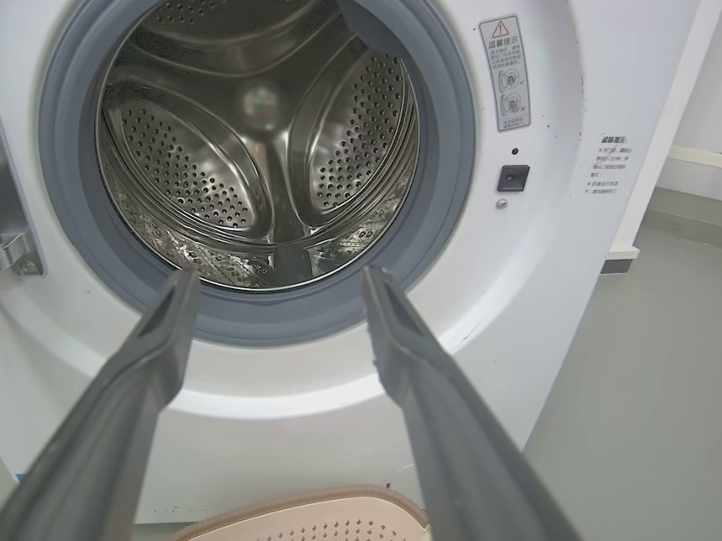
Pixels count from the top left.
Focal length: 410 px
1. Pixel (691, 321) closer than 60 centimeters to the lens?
Nope
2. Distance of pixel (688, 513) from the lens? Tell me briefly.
Around 64.1 centimeters.
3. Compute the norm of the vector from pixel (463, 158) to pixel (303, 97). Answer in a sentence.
I'd say 40.0 centimeters.
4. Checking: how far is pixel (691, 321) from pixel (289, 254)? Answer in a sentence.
It comes to 94.1 centimeters.
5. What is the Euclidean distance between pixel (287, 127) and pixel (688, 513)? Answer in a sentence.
I'd say 81.6 centimeters.
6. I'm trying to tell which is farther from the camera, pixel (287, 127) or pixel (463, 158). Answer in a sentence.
It's pixel (287, 127).
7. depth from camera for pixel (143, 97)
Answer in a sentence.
I'd estimate 60.2 centimeters.
